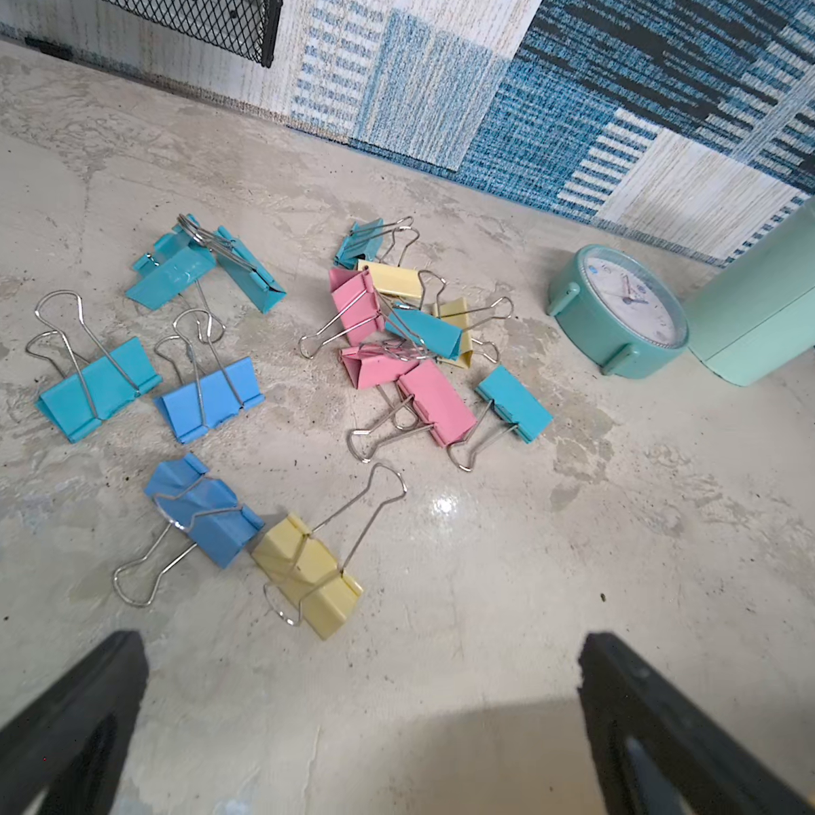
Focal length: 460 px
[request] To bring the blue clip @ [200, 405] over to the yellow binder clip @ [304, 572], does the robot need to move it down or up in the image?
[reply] down
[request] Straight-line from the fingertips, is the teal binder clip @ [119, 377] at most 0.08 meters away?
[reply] No.
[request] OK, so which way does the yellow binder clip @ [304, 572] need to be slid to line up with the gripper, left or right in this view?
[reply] right
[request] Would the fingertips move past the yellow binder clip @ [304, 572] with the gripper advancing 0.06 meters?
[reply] No.
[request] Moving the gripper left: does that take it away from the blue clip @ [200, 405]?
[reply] No.
